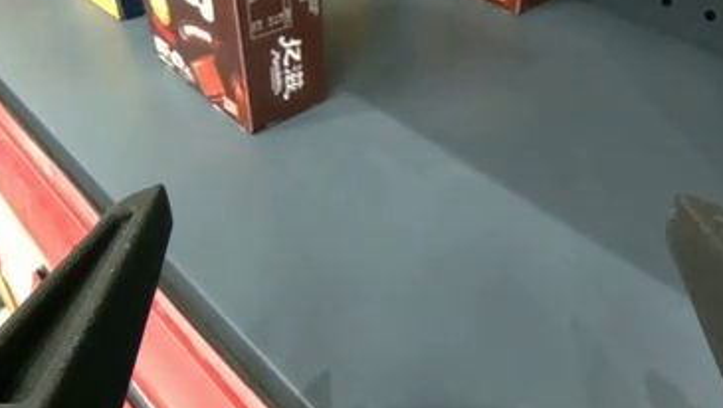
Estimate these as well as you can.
[request] Is the spot at x=78, y=24 out past 60 centimetres from the camera? Yes or no?
[reply] No
[request] Depth of the spot at x=327, y=102 from the viewer? Spell it out.
[reply] Thirty-three centimetres
[request] Tell me the distance from the viewpoint to the spot at x=712, y=115. Spell it out.
[reply] Thirty-two centimetres
[request] What's the distance from my viewpoint to the spot at x=205, y=135? Spell it out.
[reply] Thirty centimetres
[request] How far does the camera sit from the spot at x=690, y=92? Spell it out.
[reply] Thirty-three centimetres
[request] Can you tell how far the spot at x=585, y=109 is from the camera? Spell it out.
[reply] Thirty-two centimetres
